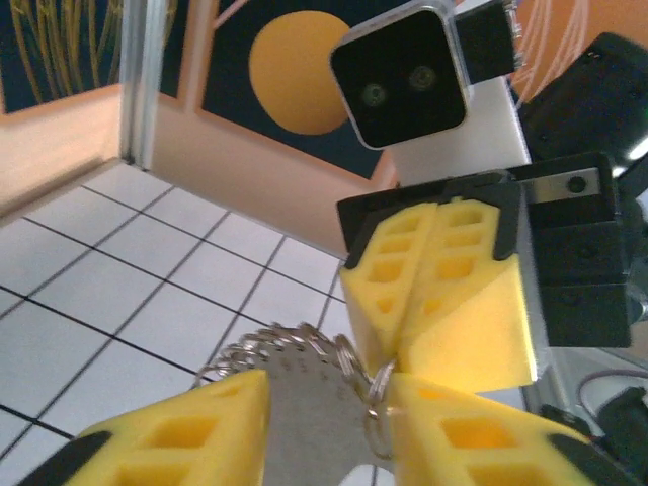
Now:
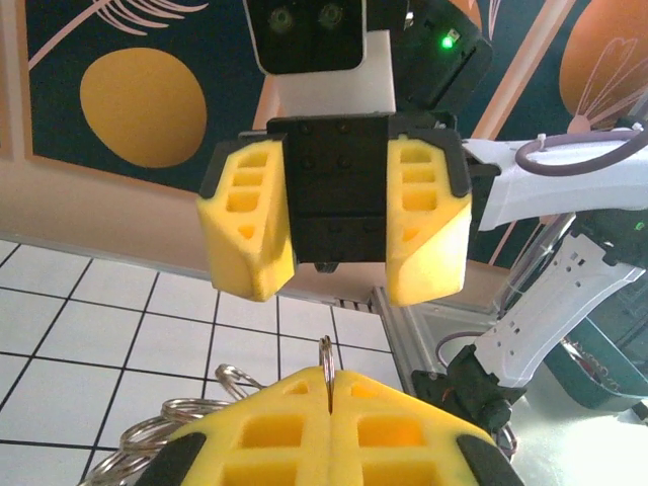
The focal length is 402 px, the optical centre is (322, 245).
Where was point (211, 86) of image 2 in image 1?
hidden
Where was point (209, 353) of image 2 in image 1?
[320, 321]
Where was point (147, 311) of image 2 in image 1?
[268, 268]
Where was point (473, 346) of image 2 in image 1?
[641, 389]
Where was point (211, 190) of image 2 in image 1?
moved
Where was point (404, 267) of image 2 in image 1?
moved
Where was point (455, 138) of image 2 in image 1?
moved
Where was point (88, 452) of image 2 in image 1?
[193, 377]
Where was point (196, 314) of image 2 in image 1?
[314, 282]
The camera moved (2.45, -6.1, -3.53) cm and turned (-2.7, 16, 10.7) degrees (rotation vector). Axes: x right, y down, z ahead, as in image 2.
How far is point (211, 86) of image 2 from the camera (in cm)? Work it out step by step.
Match in image 1: hidden, so can't triangulate
Depth ≈ 58.2 cm
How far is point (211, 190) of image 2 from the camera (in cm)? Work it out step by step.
Match in image 1: it moved, so can't triangulate
Depth ≈ 13.4 cm
